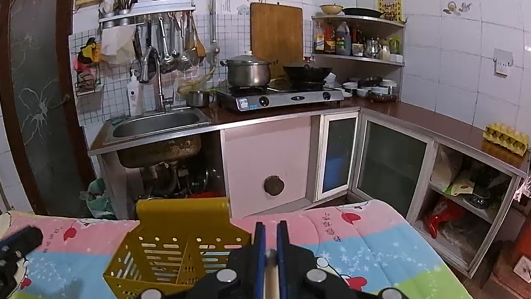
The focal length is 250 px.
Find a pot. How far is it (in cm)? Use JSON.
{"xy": [245, 69], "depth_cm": 122.5}
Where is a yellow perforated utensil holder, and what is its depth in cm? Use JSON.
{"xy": [181, 241], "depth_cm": 25.6}
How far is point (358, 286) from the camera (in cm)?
30.3
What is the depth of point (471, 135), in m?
1.029
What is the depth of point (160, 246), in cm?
25.7
